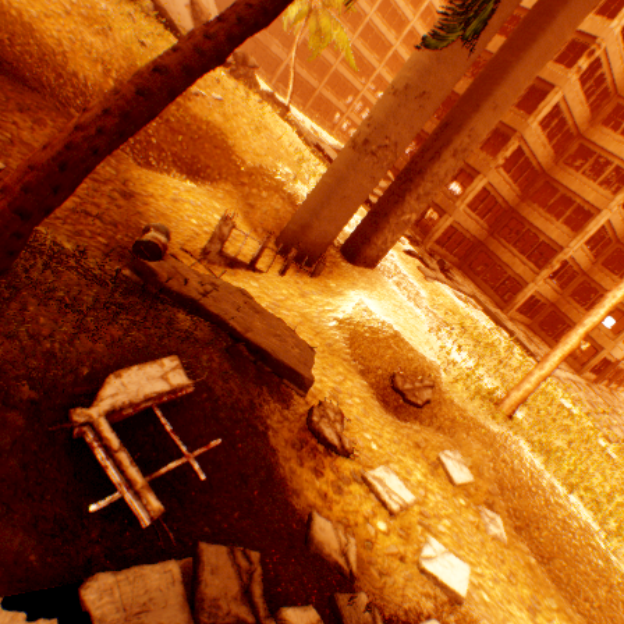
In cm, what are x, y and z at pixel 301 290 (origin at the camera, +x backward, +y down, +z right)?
(-1450, -70, -24)

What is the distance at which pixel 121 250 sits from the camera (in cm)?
892

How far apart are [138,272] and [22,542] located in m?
4.70

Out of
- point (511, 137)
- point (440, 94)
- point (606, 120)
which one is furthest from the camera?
point (606, 120)

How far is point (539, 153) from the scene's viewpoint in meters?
26.5

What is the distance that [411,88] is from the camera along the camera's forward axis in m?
13.4

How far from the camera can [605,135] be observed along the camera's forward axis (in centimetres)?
2602

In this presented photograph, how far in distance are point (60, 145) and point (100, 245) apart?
16.3 ft

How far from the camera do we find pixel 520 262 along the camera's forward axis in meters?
28.2

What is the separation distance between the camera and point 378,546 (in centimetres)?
705

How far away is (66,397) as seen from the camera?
4949 millimetres

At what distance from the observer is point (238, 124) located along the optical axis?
18.9 metres

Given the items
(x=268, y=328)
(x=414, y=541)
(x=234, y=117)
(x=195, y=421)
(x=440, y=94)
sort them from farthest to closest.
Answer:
(x=234, y=117) > (x=440, y=94) > (x=268, y=328) > (x=414, y=541) > (x=195, y=421)

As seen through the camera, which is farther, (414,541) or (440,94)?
(440,94)

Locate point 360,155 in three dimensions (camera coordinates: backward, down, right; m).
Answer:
(-14.28, -5.04, 1.63)

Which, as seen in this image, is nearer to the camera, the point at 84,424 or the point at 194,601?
the point at 194,601

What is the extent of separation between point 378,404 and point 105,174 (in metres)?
9.14

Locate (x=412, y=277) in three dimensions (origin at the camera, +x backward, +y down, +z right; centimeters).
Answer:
(-2039, -160, 481)

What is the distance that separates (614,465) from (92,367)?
19666mm

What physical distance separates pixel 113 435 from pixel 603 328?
106 ft

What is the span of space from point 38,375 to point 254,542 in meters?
2.88

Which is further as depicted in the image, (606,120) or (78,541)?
(606,120)

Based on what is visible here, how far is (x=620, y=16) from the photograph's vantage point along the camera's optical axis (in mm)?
22041
